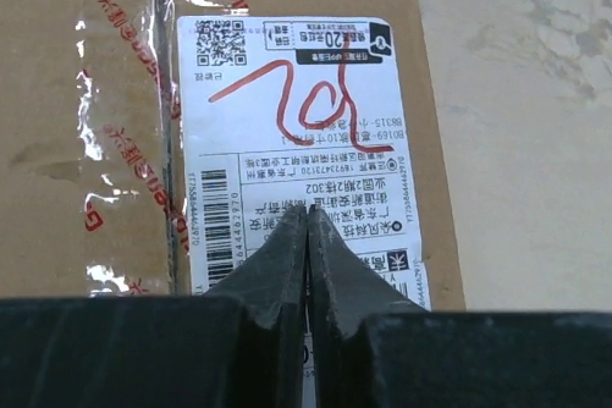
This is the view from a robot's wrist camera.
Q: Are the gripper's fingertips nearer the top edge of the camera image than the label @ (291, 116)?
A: No.
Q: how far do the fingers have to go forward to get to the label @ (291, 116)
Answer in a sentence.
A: Measured along the approach axis, the fingertips are short of the label @ (291, 116) by 33 mm.
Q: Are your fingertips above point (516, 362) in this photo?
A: Yes.
